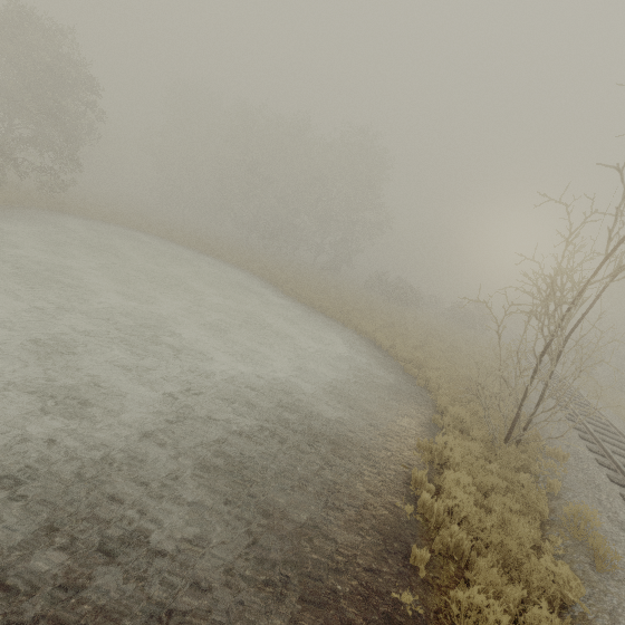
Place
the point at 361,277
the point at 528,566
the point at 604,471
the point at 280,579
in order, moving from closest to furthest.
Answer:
1. the point at 280,579
2. the point at 528,566
3. the point at 604,471
4. the point at 361,277

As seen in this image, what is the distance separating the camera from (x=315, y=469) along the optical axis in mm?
6839

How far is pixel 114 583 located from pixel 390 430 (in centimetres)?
679

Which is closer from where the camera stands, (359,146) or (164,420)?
(164,420)

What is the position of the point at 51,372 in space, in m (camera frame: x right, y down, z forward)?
(-5.08, 1.15, 7.28)

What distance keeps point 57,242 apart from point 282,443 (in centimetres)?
1623

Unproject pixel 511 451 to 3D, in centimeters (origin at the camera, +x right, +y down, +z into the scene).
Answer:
(496, 344, 879)

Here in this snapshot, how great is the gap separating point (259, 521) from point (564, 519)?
18.0 feet

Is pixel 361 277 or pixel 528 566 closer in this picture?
pixel 528 566

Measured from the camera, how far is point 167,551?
4.47 meters

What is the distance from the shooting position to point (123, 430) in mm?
6296

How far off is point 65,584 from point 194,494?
1763mm

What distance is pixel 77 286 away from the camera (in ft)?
41.0

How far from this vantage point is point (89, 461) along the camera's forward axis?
214 inches

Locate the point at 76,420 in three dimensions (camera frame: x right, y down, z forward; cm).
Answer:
(-391, 177, 619)

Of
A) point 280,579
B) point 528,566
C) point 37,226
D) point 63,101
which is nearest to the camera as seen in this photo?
point 280,579

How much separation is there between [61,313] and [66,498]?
22.5ft

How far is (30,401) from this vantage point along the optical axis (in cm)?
630

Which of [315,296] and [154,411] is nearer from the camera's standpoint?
[154,411]

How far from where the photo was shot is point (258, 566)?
4.62m

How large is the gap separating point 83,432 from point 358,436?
18.1ft
